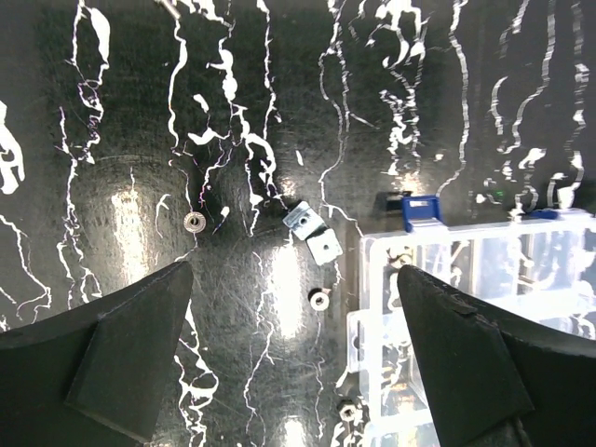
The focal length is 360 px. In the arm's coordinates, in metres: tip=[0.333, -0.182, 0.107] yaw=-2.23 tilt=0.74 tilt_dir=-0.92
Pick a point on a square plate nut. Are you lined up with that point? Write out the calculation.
Square plate nut: at (326, 249)
Where the gripper would land if it went straight down: (262, 233)
Gap right in the image: about 0.041 m
Gap up in the image: about -0.011 m
Image right, in the arm's axes = (cos(yaw), sin(yaw)) = (cos(-2.23), sin(-2.23)) = (-0.612, -0.790)
Image up, in the arm's axes = (-sin(yaw), cos(yaw)) = (0.790, -0.612)
Move = gap right * image right + gap up * image up = 0.041 * (-0.612, -0.790) + (-0.011) * (0.790, -0.612) = (-0.034, -0.026) m
Goal = tip + move = (0.333, -0.182) + (-0.034, -0.026) = (0.299, -0.208) m
Length of the move = sqrt((-0.034)^2 + (-0.026)^2) = 0.043 m
Lined up (within 0.02 m)? 0.043 >= 0.02, so no
